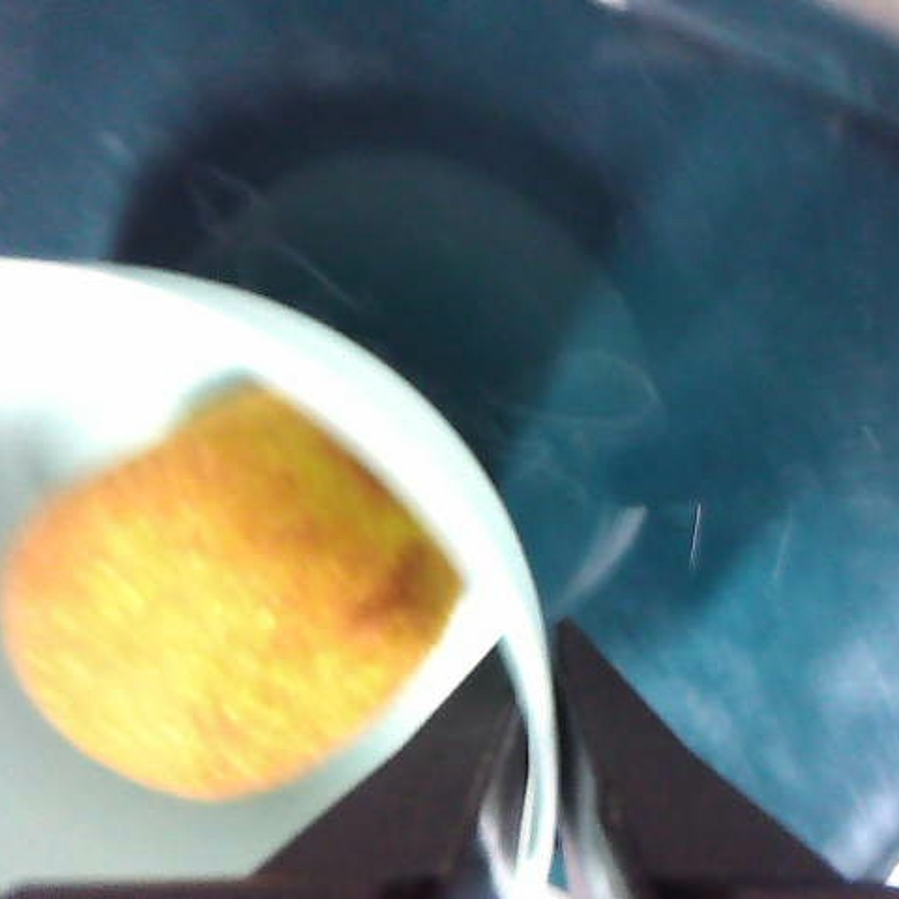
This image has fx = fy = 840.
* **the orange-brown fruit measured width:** 59 mm.
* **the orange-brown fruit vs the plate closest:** The orange-brown fruit.
